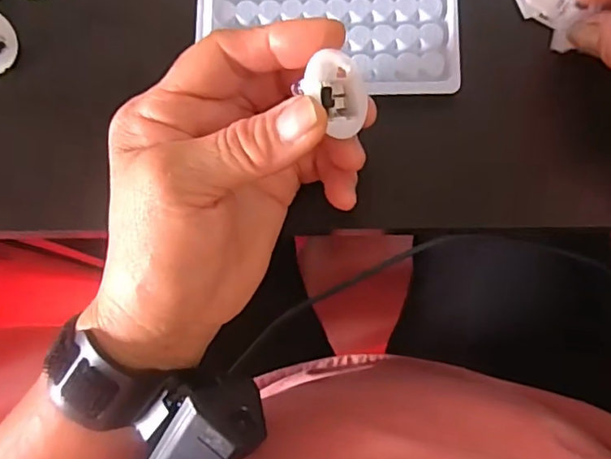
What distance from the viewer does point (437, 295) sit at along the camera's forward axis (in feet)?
1.510

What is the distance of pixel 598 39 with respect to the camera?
25.2 cm

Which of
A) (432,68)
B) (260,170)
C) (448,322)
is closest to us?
(260,170)

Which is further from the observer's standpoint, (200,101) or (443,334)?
(443,334)

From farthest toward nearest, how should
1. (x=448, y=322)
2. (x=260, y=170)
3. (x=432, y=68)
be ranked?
(x=448, y=322), (x=432, y=68), (x=260, y=170)

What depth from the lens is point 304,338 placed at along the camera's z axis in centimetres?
49.4

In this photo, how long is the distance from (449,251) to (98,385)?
1.004 ft

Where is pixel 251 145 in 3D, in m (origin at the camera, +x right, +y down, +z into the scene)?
(-0.019, -0.030, 0.203)

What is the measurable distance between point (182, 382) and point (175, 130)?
0.105m

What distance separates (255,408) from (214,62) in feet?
0.462

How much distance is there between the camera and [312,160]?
252 mm

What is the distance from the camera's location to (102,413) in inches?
9.10

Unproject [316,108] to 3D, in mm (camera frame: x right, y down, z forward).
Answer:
(4, -42, 196)

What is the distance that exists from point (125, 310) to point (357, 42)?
0.561 feet

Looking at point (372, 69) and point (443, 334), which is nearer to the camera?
point (372, 69)

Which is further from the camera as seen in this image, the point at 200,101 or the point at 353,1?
the point at 353,1

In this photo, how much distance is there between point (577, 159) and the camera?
29.8 centimetres

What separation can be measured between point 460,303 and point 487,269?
37 millimetres

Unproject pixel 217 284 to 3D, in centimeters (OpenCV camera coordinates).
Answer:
(-3.6, 2.3, 23.1)

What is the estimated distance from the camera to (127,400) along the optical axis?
0.234 metres

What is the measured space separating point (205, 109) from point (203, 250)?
0.186ft

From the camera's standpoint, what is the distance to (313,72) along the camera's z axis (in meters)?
0.209

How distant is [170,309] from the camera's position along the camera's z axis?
0.220m
